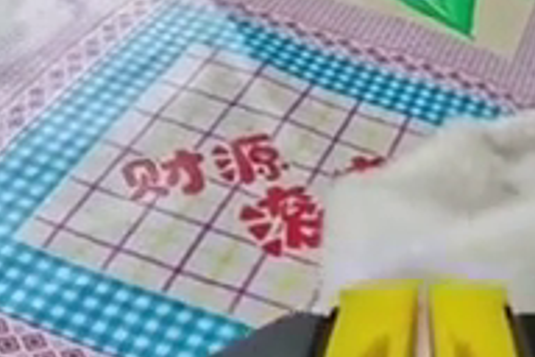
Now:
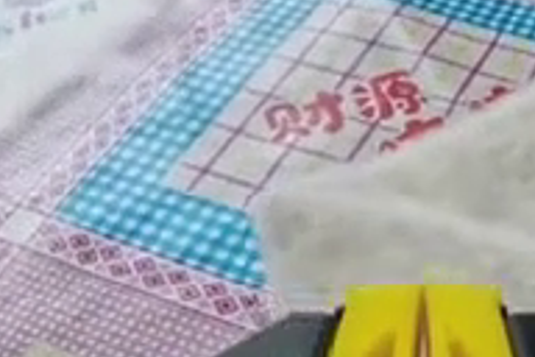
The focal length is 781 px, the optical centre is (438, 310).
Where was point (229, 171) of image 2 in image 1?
[86, 229]
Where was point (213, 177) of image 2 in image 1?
[69, 234]
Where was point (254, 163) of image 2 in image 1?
[113, 221]
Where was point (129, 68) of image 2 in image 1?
out of view
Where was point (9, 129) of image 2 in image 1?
out of view
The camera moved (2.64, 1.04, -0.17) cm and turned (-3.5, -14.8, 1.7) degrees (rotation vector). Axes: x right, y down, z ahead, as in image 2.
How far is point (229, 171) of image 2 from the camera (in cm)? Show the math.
In image 1: (86, 229)
Lens distortion: too large to triangulate
Depth ≈ 32.8 cm
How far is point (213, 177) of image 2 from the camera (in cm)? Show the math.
In image 1: (69, 234)
Lens distortion: too large to triangulate
Depth ≈ 32.7 cm
